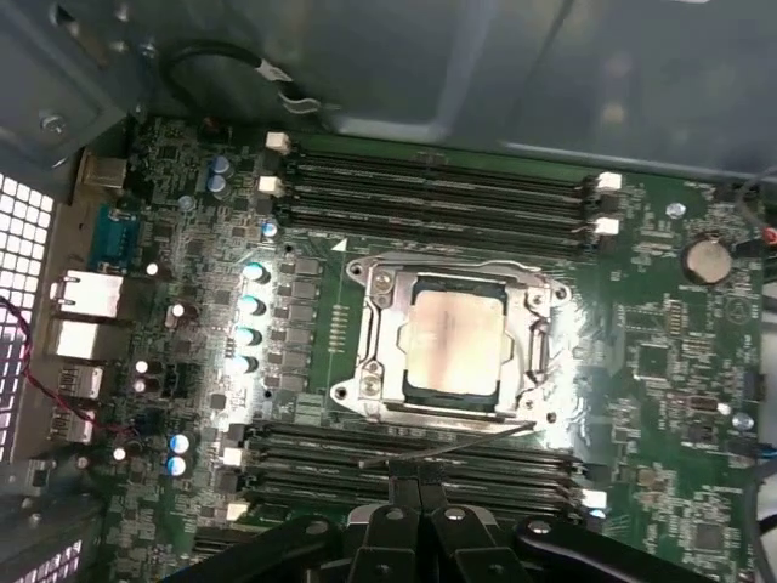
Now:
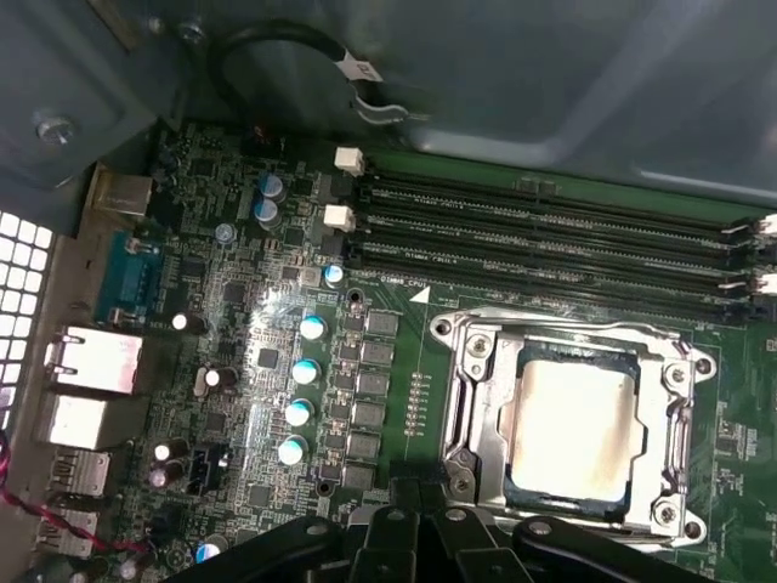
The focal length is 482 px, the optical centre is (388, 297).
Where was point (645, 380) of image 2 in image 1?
[512, 304]
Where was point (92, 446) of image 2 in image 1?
[89, 357]
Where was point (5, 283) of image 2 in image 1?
[21, 234]
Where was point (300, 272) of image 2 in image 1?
[246, 231]
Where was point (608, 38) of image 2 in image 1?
[437, 45]
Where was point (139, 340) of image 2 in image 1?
[120, 278]
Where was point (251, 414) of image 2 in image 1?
[211, 340]
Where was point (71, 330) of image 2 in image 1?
[69, 273]
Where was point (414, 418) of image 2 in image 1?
[336, 339]
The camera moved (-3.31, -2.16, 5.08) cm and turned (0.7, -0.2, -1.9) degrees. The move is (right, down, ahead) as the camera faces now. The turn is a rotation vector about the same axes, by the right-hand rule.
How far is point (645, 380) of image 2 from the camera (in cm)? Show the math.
Same point in image 1: (512, 304)
Lens distortion: small
Corrected for the turn = (512, 304) rotated by (-0.7, 0.2, 1.9) degrees = (513, 314)
Parallax in x = 513 - 645 = -132 px
Pixels from centre = 513 - 388 = 125 px
Depth = (focal length × move right - pixels from centre × move ahead) / parallax = (482 × (-3.31) - 125 × 5.08) / (-132) = (-1595.42 - 635) / (-132) = -2230.42 / (-132) = 16.9 cm
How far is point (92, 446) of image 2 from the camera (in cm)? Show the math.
Same point in image 1: (89, 357)
Lens distortion: small
Corrected for the turn = (89, 357) rotated by (-0.7, 0.2, 1.9) degrees = (89, 353)
Parallax in y = 353 - 446 = -93 px
Pixels from centre = 353 - 297 = 56 px
Depth = (focal length × move down - pixels from centre × move ahead) / parallax = (482 × (-2.16) - 56 × 5.08) / (-93) = (-1041.12 - 284.48) / (-93) = -1325.6 / (-93) = 14.3 cm
